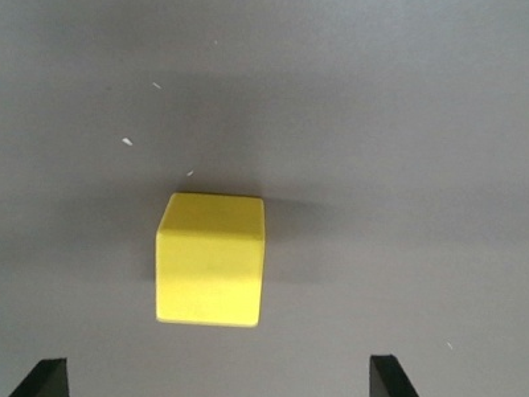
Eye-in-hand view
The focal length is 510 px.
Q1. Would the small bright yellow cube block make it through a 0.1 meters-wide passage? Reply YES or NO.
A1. YES

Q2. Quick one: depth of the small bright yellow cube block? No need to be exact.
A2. Roughly 0.23 meters

